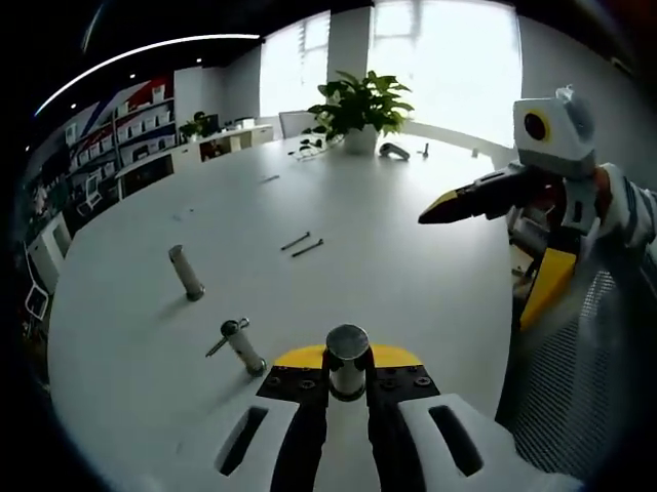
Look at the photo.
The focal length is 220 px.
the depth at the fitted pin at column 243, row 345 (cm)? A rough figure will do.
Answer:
13 cm
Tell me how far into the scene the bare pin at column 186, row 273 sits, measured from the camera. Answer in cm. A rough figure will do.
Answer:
19 cm
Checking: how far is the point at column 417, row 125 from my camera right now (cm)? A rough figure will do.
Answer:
206 cm
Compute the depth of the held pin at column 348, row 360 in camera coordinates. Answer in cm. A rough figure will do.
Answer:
9 cm
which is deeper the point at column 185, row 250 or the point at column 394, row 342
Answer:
the point at column 185, row 250
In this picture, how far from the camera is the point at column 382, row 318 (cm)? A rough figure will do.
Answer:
21 cm
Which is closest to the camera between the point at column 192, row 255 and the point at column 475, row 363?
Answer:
the point at column 475, row 363
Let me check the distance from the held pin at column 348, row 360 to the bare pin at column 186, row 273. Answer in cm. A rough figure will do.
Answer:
20 cm
